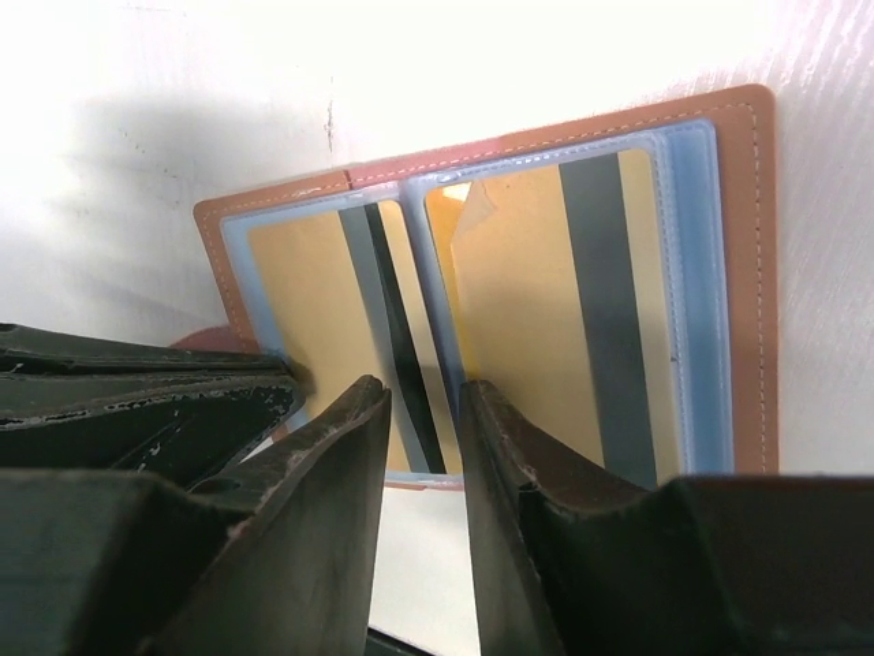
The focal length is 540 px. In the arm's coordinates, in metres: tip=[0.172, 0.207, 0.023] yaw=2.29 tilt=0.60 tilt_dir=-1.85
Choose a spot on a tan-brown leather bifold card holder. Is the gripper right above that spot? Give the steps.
Tan-brown leather bifold card holder: at (583, 265)
Going straight down, the gripper lands at: (438, 373)
Gap right in the picture ≈ 0.039 m
Gap up in the picture ≈ 0.038 m
Picture right, in the arm's axes = (cos(yaw), sin(yaw)) = (cos(2.29), sin(2.29)) = (-0.659, 0.752)
Picture up, in the arm's axes = (-sin(yaw), cos(yaw)) = (-0.752, -0.659)
Move = gap right * picture right + gap up * picture up = 0.039 * (-0.659, 0.752) + 0.038 * (-0.752, -0.659) = (-0.054, 0.004) m
Target = tip + move = (0.172, 0.207) + (-0.054, 0.004) = (0.118, 0.211) m
Length of the move = sqrt((-0.054)^2 + 0.004^2) = 0.054 m
Lined up (within 0.02 m)? 0.054 >= 0.02, so no
